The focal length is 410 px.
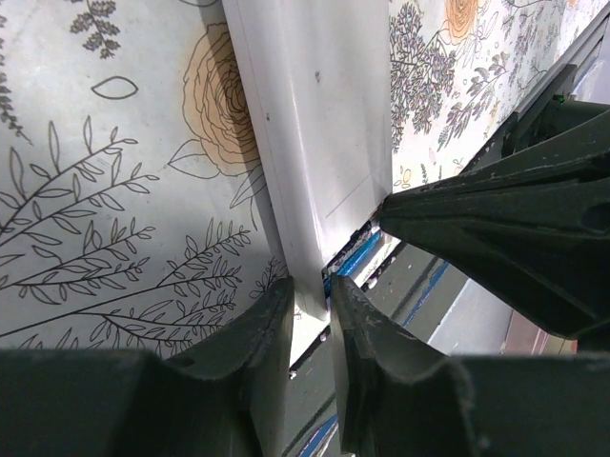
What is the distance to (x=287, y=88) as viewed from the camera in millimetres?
100

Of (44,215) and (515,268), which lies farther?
(515,268)

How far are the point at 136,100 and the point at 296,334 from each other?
11.3 centimetres

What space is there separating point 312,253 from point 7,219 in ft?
0.269

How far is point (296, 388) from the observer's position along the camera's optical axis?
18.3 centimetres

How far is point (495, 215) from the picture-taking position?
12.1 cm

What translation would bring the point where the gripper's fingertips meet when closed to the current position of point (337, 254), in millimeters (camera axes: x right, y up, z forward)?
(10, 11, -4)

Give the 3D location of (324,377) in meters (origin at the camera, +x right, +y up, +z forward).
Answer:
(0.010, -0.074, 0.202)

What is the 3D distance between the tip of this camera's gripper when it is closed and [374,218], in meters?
0.036

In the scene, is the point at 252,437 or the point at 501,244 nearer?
the point at 252,437

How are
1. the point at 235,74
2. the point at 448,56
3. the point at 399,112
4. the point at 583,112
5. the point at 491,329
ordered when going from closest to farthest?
the point at 235,74
the point at 399,112
the point at 448,56
the point at 583,112
the point at 491,329

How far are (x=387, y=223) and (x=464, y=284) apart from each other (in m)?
0.235

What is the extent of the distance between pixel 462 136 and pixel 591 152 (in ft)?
0.502

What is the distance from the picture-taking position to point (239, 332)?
0.290 feet

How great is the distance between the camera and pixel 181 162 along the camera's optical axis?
0.338 feet

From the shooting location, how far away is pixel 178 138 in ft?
0.330

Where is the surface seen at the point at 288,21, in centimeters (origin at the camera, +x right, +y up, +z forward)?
(-0.4, 4.7, 9.3)

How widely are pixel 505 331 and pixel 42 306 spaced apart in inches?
28.64

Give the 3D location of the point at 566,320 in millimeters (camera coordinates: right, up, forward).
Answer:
(89, -31, 136)

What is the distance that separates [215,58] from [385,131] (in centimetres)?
6.4

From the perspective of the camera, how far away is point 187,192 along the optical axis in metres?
0.107

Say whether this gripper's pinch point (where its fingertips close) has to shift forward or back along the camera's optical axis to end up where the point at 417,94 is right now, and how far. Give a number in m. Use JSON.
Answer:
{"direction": "forward", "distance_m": 0.041}

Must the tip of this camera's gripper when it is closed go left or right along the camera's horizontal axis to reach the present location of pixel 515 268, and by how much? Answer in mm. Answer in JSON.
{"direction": "right", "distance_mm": 69}

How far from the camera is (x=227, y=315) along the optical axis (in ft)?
0.439

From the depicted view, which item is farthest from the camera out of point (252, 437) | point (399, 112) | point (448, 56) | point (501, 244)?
point (448, 56)

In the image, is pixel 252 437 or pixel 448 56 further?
pixel 448 56

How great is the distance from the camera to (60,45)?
0.076m
